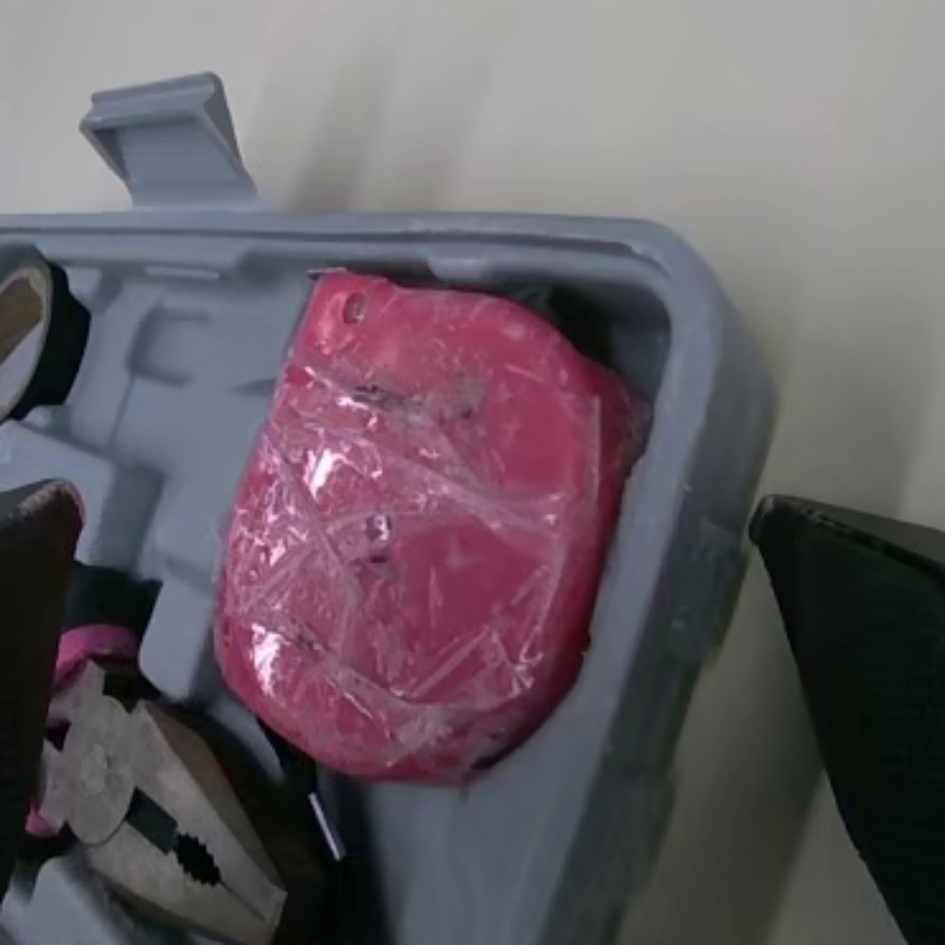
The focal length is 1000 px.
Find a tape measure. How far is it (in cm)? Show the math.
Location: (426, 571)
Edge pixels: (359, 778), (481, 294)
Apparent size = √((481 - 359)² + (778 - 294)²) = 499 px
Actual size ≈ 5.4 cm
Depth = focal length · actual size / apparent size = 1000 · 5.4 / 499 = 10.8 cm
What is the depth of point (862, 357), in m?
0.10
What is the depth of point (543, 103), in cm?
14.1
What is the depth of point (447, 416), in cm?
10.6
